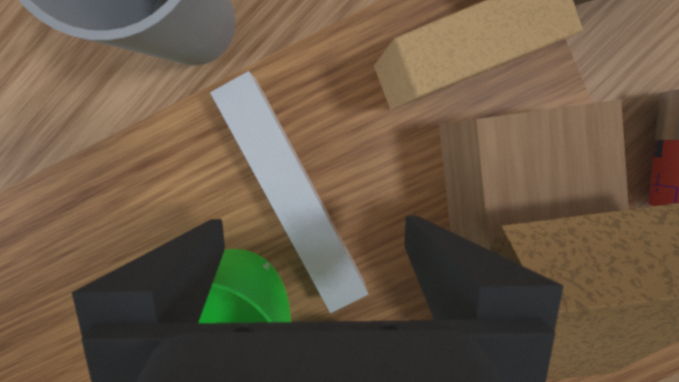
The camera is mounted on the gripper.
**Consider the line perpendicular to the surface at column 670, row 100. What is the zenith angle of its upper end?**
88 degrees

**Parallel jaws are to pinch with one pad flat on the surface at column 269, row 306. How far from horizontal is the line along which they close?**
0 degrees

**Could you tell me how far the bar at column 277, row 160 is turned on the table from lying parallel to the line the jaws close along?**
63 degrees

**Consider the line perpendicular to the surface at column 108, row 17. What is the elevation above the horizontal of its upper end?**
7 degrees

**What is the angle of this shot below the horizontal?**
81 degrees

